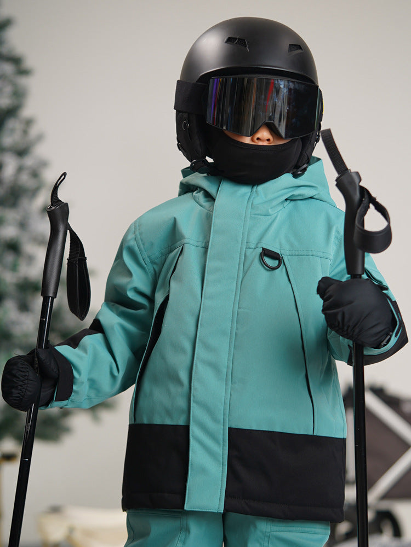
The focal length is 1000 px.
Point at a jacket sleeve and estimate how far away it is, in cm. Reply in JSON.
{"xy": [114, 331], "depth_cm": 165.0}
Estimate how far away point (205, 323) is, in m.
1.552
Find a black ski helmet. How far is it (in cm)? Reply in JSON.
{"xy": [239, 59], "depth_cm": 164.0}
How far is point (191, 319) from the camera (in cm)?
156.5
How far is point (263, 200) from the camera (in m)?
1.633
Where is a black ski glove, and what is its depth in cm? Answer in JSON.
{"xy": [357, 310], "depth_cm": 141.8}
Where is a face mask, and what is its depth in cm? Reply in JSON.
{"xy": [251, 157], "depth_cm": 163.1}
